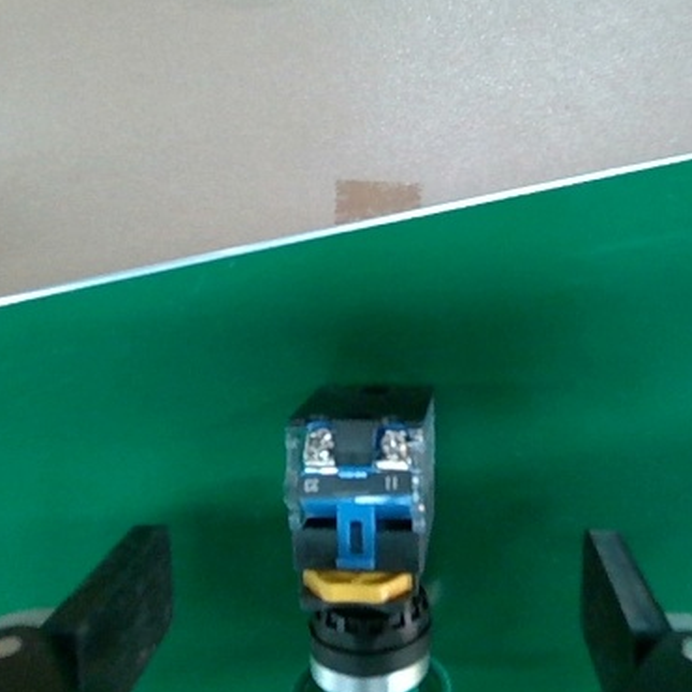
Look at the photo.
The separation between the fingertips and the green tray seen at column 657, row 348 measures 8 centimeters.
